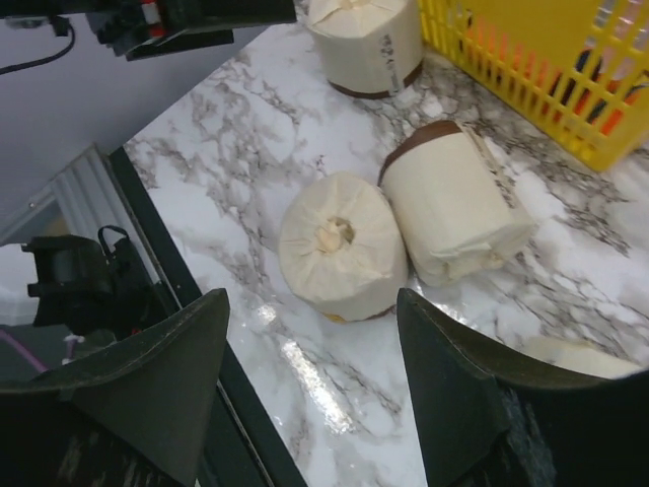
<question>Judging by the image, which way, down or up, should the roll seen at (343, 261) go to reach the yellow basket seen at (566, 61)?
Options: up | down</question>
<answer>up</answer>
<question>To keep away from the yellow basket seen at (566, 61), should the gripper head left or head right?
Options: left | right</question>
<answer>left</answer>
<question>To get to the roll in this view, which way must the yellow basket seen at (566, 61) slide, left or right?
Options: left | right</question>
<answer>left</answer>
